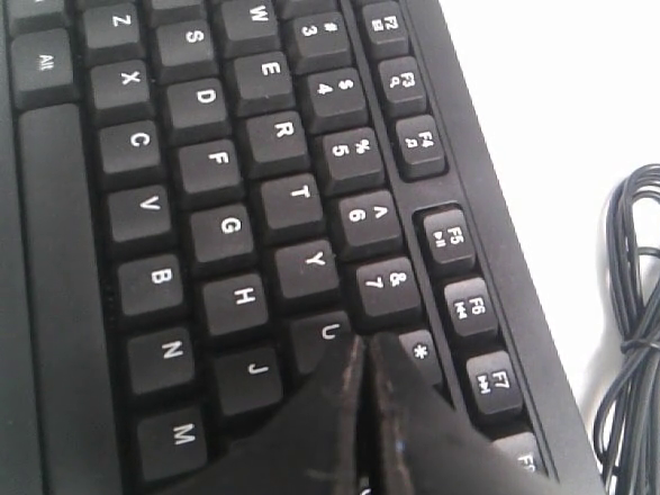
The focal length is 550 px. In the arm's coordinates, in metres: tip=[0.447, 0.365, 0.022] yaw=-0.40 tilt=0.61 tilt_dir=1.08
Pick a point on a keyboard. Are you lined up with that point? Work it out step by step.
Keyboard: pixel (245, 185)
Where the gripper would land if lowered straight down: (360, 401)
Error right in the picture ≈ -0.031 m
Error up in the picture ≈ 0.055 m
Picture right, in the arm's axes = (cos(yaw), sin(yaw)) = (cos(-0.40), sin(-0.40)) = (0.921, -0.389)
Picture up, in the arm's axes = (-sin(yaw), cos(yaw)) = (0.389, 0.921)
Move = error right × picture right + error up × picture up = -0.031 × (0.921, -0.389) + 0.055 × (0.389, 0.921) = (-0.007, 0.063) m
New position = tip + move = (0.447, 0.365) + (-0.007, 0.063) = (0.440, 0.428) m
Distance to move = √((-0.007)² + 0.063²) = 0.063 m
Lined up (within 0.02 m)? 0.063 ≥ 0.02, so no
